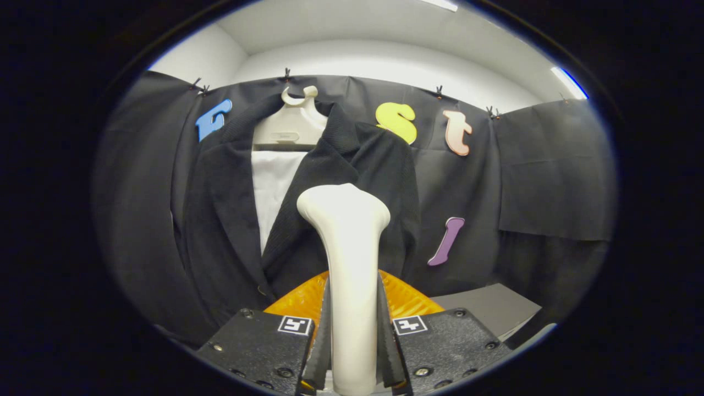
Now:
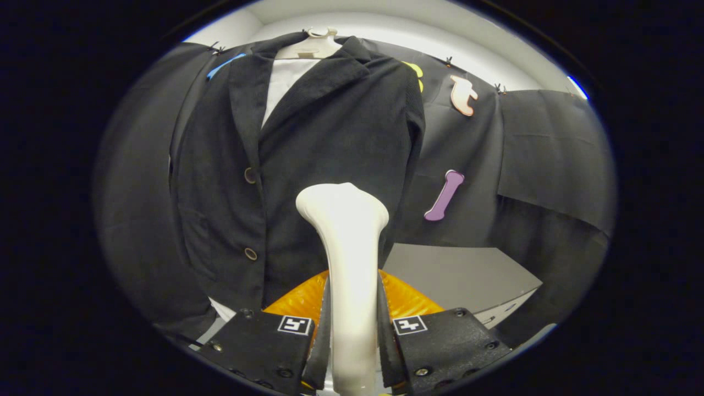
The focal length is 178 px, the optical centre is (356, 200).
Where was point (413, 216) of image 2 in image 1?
[418, 265]
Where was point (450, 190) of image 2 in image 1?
[452, 235]
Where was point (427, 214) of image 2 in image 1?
[430, 261]
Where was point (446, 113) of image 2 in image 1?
[442, 158]
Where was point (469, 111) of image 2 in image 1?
[465, 150]
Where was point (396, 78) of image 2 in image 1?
[391, 169]
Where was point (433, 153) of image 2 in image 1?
[432, 203]
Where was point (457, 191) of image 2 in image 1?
[458, 234]
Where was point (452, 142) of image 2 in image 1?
[450, 187]
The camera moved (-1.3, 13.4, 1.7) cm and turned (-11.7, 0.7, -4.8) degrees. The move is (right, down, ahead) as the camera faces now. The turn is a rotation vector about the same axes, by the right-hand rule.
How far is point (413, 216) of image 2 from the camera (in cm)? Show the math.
Match in image 1: (418, 265)
Lens distortion: too large to triangulate
Depth ≈ 80.1 cm
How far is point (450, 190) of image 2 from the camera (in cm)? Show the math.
Match in image 1: (452, 235)
Lens distortion: too large to triangulate
Depth ≈ 78.6 cm
